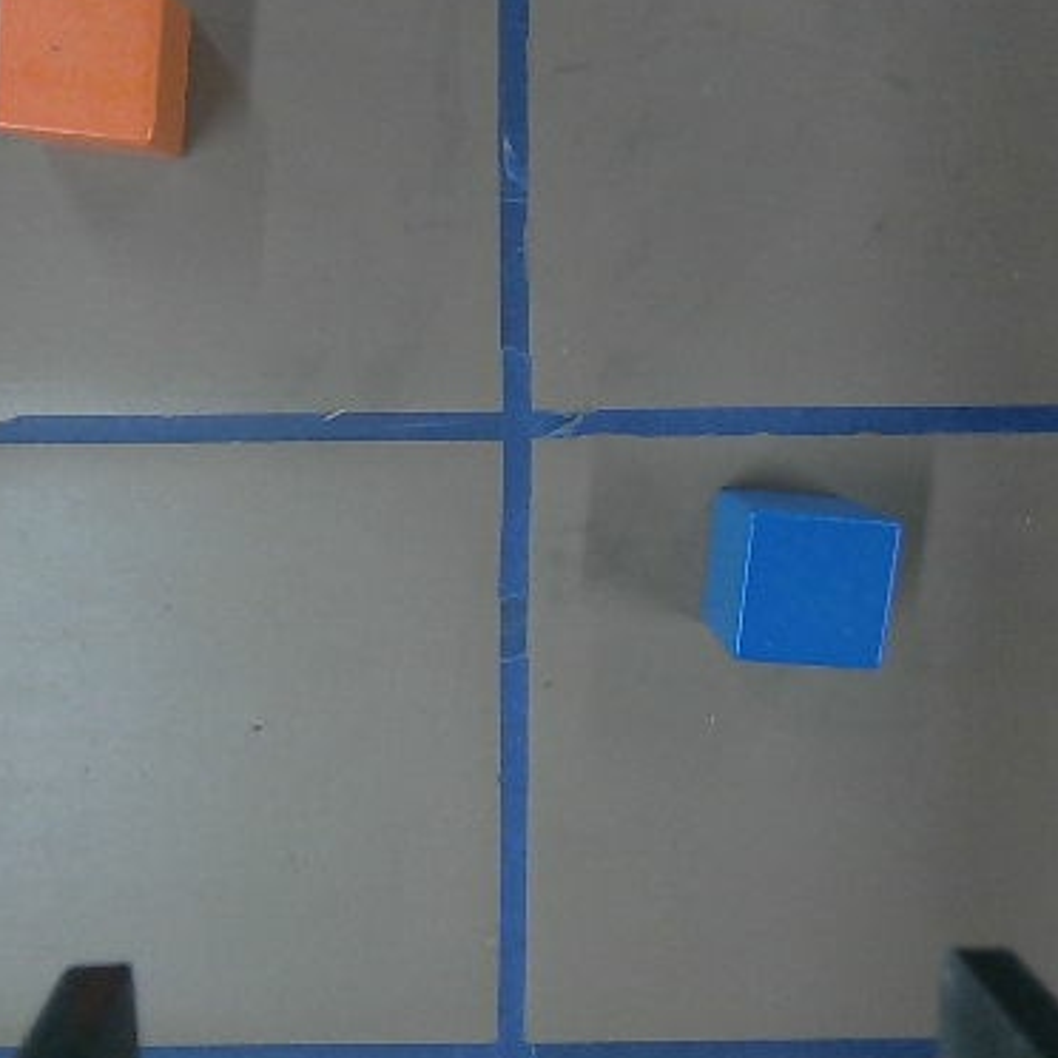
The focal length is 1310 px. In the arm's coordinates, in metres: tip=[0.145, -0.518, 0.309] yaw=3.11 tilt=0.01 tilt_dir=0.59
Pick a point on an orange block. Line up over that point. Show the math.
Orange block: at (95, 41)
Going straight down, the gripper lands at: (473, 587)
Offset right in the image ~ -0.113 m
Offset up in the image ~ 0.177 m
Image right, in the arm's axes = (cos(yaw), sin(yaw)) = (cos(3.11), sin(3.11)) = (-1.000, 0.032)
Image up, in the arm's axes = (-sin(yaw), cos(yaw)) = (-0.032, -1.000)
Move = offset right * image right + offset up * image up = -0.113 * (-1.000, 0.032) + 0.177 * (-0.032, -1.000) = (0.107, -0.181) m
New position = tip + move = (0.145, -0.518) + (0.107, -0.181) = (0.252, -0.699) m
Distance to move = sqrt(0.107**2 + (-0.181)**2) = 0.210 m
Lined up already (within 0.02 m)? 0.210 >= 0.02, so no
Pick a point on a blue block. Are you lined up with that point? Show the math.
Blue block: at (803, 564)
Going straight down, the gripper lands at: (473, 587)
Offset right in the image ~ 0.105 m
Offset up in the image ~ 0.013 m
Image right, in the arm's axes = (cos(yaw), sin(yaw)) = (cos(3.11), sin(3.11)) = (-1.000, 0.032)
Image up, in the arm's axes = (-sin(yaw), cos(yaw)) = (-0.032, -1.000)
Move = offset right * image right + offset up * image up = 0.105 * (-1.000, 0.032) + 0.013 * (-0.032, -1.000) = (-0.105, -0.010) m
New position = tip + move = (0.145, -0.518) + (-0.105, -0.010) = (0.040, -0.528) m
Distance to move = sqrt((-0.105)**2 + (-0.010)**2) = 0.105 m
Lined up (within 0.02 m)? 0.105 >= 0.02, so no
